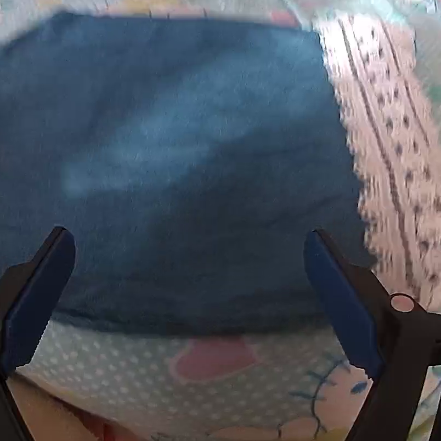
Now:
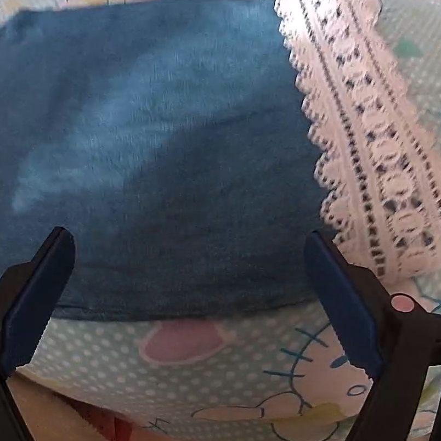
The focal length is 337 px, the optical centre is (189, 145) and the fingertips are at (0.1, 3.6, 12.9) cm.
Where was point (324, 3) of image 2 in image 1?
[367, 41]
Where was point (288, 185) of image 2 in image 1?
[331, 216]
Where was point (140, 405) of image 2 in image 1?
[156, 420]
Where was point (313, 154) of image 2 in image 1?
[356, 189]
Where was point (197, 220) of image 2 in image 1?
[240, 244]
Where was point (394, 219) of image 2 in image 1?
[427, 256]
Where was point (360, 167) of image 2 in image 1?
[399, 205]
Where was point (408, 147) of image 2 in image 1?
out of view
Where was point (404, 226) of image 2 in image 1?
[435, 264]
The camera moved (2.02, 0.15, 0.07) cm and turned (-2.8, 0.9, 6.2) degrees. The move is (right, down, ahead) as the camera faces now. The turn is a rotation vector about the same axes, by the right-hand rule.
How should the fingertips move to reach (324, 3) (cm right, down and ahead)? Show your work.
Match in image 1: (367, 41)
Lens distortion: too large to triangulate
Depth: about 20.2 cm
Right of the camera: about 9.2 cm
Down from the camera: about -9.7 cm
From the fingertips = (right, down, depth) - fingertips = (9.2, -9.7, 20.2) - (0.1, 3.6, 12.9) = (9.1, -13.3, 7.3) cm
Between the fingers? no
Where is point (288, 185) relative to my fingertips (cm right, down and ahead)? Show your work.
Match in image 1: (331, 216)
Lens distortion: too large to triangulate
Depth: about 13.9 cm
Right of the camera = (x - centre x) * depth / focal length = (288 - 189) * 13.9 / 337 = 4.1 cm
Down from the camera = (y - centre y) * depth / focal length = (185 - 145) * 13.9 / 337 = 1.6 cm
From the fingertips = (right, down, depth) - fingertips = (4.1, 1.6, 13.9) - (0.1, 3.6, 12.9) = (4.0, -2.0, 1.0) cm
Between the fingers? maybe
